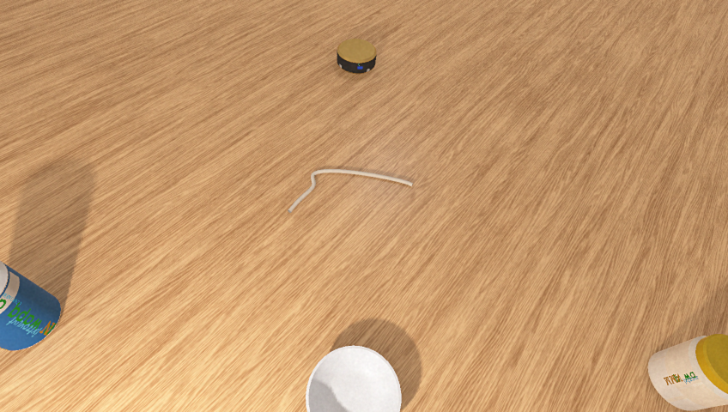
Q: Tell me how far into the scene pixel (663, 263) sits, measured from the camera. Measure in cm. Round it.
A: It's about 61 cm away.
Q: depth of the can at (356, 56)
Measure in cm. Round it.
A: It's 81 cm away.
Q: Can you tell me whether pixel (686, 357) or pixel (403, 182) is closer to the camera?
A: Going with pixel (686, 357).
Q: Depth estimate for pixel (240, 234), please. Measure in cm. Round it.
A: Looks like 58 cm.
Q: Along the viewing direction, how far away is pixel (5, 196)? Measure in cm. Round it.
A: 59 cm from the camera.
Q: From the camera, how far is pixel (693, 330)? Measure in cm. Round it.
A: About 55 cm from the camera.
